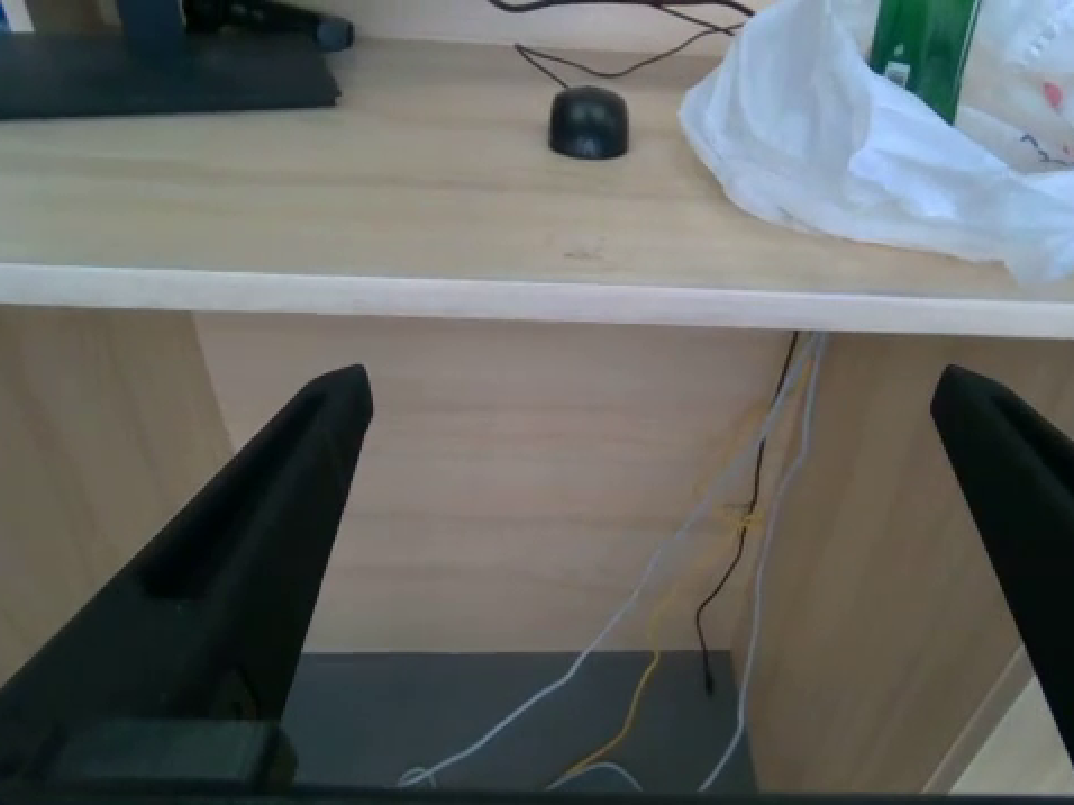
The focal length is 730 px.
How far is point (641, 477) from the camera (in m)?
0.968
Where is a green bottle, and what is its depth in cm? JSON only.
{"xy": [911, 66], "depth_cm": 42.8}
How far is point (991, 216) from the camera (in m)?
0.296
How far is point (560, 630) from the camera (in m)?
1.180
